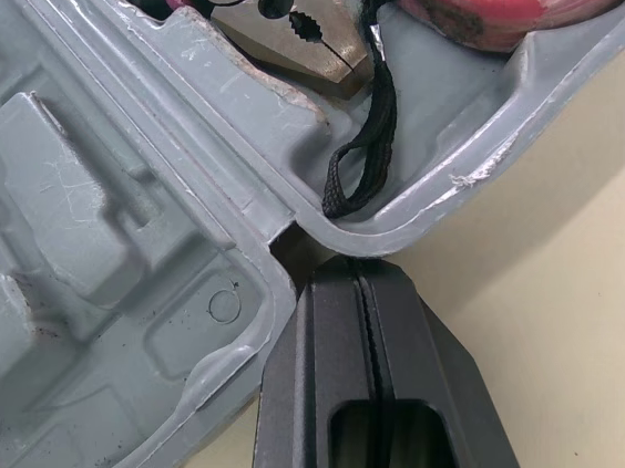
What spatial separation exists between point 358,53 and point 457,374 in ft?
0.23

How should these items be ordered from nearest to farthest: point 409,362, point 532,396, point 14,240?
point 409,362 → point 532,396 → point 14,240

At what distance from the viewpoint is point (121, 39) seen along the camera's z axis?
0.11 metres

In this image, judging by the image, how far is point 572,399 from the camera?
8.6cm

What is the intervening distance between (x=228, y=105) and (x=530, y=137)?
0.209 feet

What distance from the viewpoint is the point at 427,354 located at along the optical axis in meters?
0.06

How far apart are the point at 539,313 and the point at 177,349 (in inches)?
3.19

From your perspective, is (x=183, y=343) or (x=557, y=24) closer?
(x=557, y=24)

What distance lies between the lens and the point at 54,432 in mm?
104

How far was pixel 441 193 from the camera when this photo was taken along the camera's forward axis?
8.2 cm

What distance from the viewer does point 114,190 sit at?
10.7cm

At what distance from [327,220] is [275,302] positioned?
1.9cm

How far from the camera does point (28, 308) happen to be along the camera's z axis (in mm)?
103

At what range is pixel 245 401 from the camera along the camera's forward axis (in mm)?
81

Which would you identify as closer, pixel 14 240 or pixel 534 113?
pixel 534 113

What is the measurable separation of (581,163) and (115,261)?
0.354ft

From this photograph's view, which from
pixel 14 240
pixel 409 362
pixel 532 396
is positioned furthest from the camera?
pixel 14 240

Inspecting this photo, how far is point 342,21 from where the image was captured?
0.329 ft

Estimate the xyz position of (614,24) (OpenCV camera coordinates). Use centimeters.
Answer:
(5.6, -3.9, 8.0)

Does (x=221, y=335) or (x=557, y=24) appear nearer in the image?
(x=557, y=24)

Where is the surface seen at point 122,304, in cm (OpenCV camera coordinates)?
(-4.4, 1.6, 10.1)

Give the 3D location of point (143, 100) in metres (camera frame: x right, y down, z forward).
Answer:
(-0.041, -0.033, 0.105)

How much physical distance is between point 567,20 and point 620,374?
0.226ft
